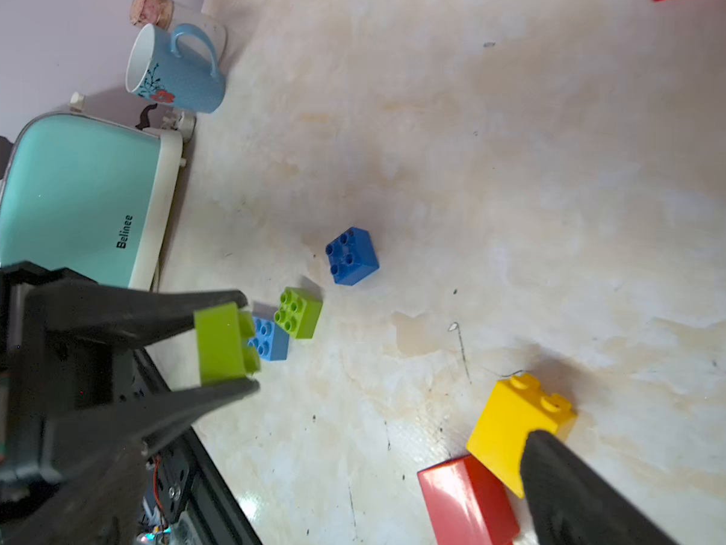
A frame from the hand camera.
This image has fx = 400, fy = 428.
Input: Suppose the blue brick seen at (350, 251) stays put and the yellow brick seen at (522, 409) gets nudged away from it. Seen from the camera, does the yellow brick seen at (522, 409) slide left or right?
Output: Right.
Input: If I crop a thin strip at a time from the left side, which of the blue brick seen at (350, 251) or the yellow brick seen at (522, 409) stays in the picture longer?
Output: The yellow brick.
